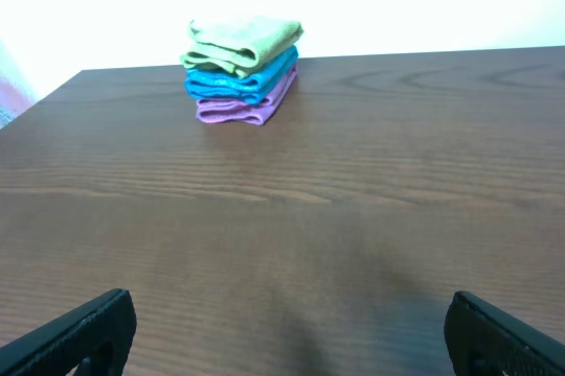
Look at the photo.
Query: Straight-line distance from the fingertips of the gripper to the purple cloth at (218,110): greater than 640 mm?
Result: No
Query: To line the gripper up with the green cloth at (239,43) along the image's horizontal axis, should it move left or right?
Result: Left
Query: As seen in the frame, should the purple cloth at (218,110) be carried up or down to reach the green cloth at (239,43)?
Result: Up
